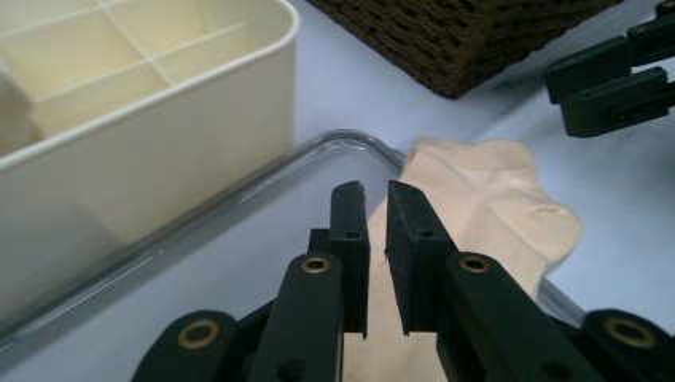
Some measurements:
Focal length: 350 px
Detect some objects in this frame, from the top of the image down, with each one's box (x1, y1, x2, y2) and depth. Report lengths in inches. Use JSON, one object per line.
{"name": "brown woven basket", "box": [309, 0, 621, 99], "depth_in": 8.6}
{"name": "cream plastic organizer box", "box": [0, 0, 299, 326], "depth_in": 4.8}
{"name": "clear plastic tray", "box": [0, 131, 403, 380], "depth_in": 6.7}
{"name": "beige sock", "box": [344, 137, 581, 382], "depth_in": 7.1}

